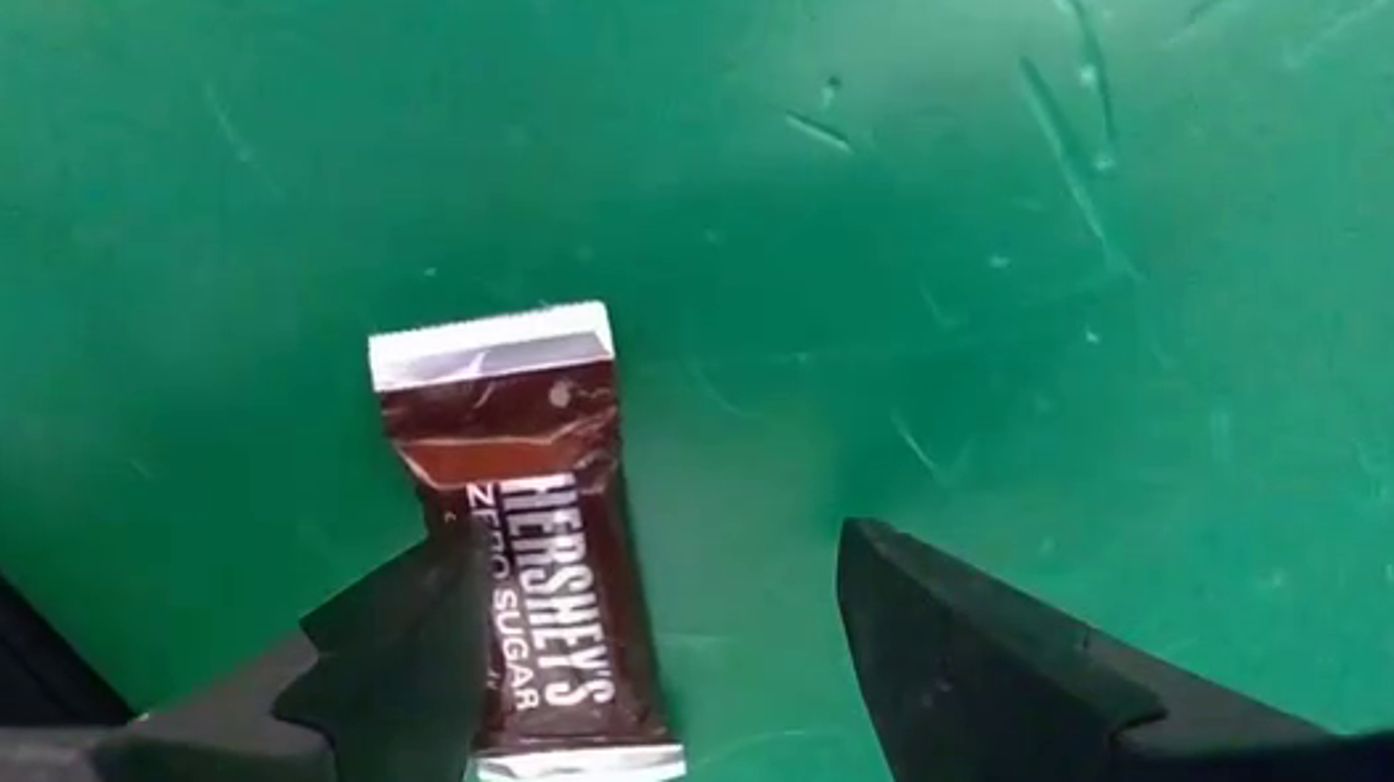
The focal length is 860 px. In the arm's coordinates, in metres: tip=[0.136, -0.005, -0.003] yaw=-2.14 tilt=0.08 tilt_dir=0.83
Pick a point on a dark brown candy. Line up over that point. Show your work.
Dark brown candy: at (528, 579)
Where the gripper would land: (678, 524)
Error right in the picture ~ -0.020 m
Error up in the picture ~ -0.004 m
Picture right, in the arm's axes = (cos(yaw), sin(yaw)) = (cos(-2.14), sin(-2.14)) = (-0.539, -0.842)
Picture up, in the arm's axes = (-sin(yaw), cos(yaw)) = (0.842, -0.539)
Move = error right * picture right + error up * picture up = -0.020 * (-0.539, -0.842) + (-0.004) * (0.842, -0.539) = (0.007, 0.019) m
Target = tip + move = (0.136, -0.005) + (0.007, 0.019) = (0.143, 0.014) m
Distance to move = sqrt(0.007**2 + 0.019**2) = 0.02025 m
Already lined up (within 0.02 m)? 0.02025 >= 0.02, so no
